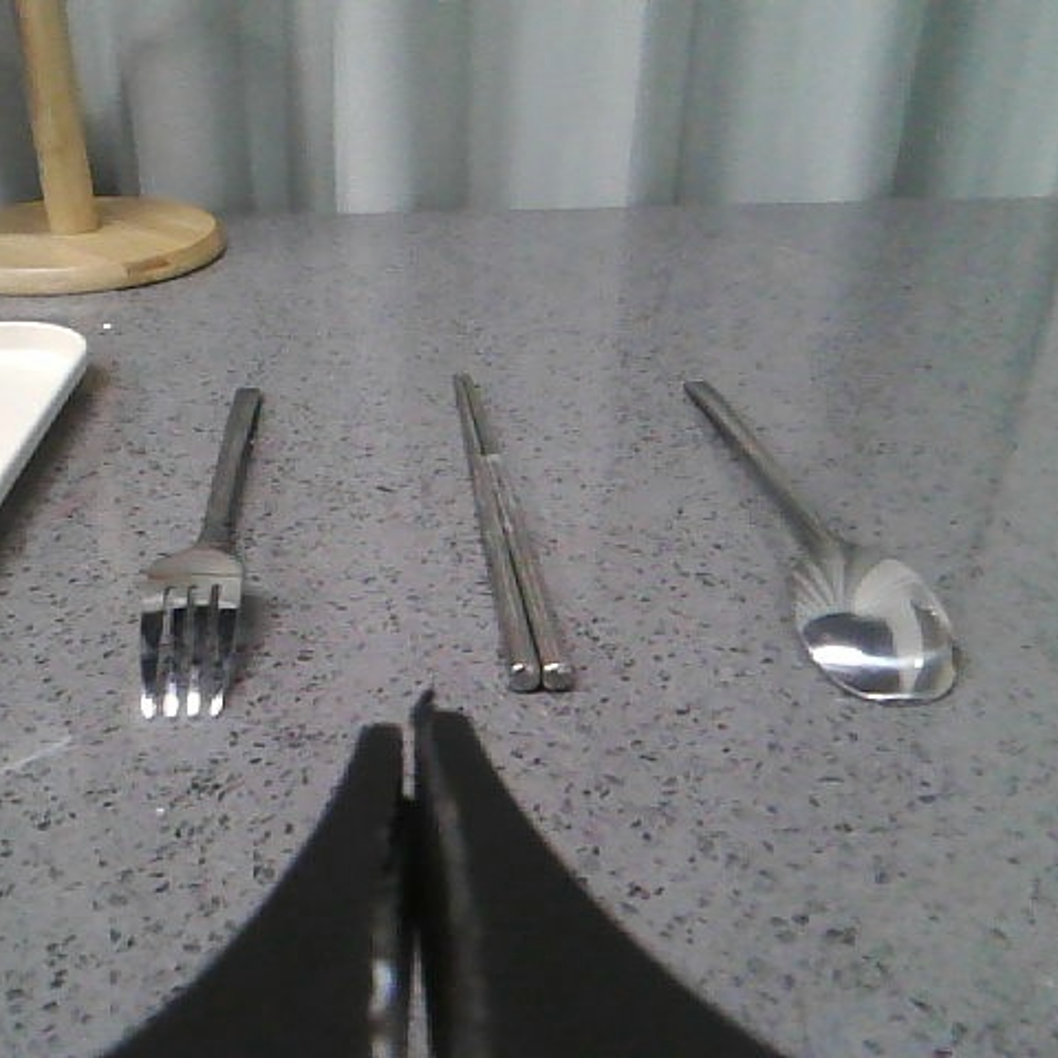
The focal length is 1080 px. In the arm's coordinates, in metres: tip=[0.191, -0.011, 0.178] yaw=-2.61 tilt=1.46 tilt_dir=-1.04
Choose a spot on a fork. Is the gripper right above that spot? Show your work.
Fork: pixel (190, 611)
Where the gripper would land: below the picture
Error right in the picture ≈ -0.055 m
Error up in the picture ≈ 0.130 m
Picture right, in the arm's axes = (cos(yaw), sin(yaw)) = (cos(-2.61), sin(-2.61)) = (-0.862, -0.507)
Picture up, in the arm's axes = (-sin(yaw), cos(yaw)) = (0.507, -0.862)
Move = error right × picture right + error up × picture up = -0.055 × (-0.862, -0.507) + 0.130 × (0.507, -0.862) = (0.113, -0.084) m
New position = tip + move = (0.191, -0.011) + (0.113, -0.084) = (0.304, -0.095) m
Distance to move = √(0.113² + (-0.084)²) = 0.141 m
Lined up (within 0.02 m)? 0.141 ≥ 0.02, so no
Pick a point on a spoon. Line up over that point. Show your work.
Spoon: pixel (876, 629)
Where the gripper would land: below the picture
Error right in the picture ≈ 0.107 m
Error up in the picture ≈ 0.127 m
Picture right, in the arm's axes = (cos(yaw), sin(yaw)) = (cos(-2.61), sin(-2.61)) = (-0.862, -0.507)
Picture up, in the arm's axes = (-sin(yaw), cos(yaw)) = (0.507, -0.862)
Move = error right × picture right + error up × picture up = 0.107 × (-0.862, -0.507) + 0.127 × (0.507, -0.862) = (-0.028, -0.164) m
New position = tip + move = (0.191, -0.011) + (-0.028, -0.164) = (0.163, -0.175) m
Distance to move = √((-0.028)² + (-0.164)²) = 0.166 m
Already lined up (within 0.02 m)? 0.166 ≥ 0.02, so no
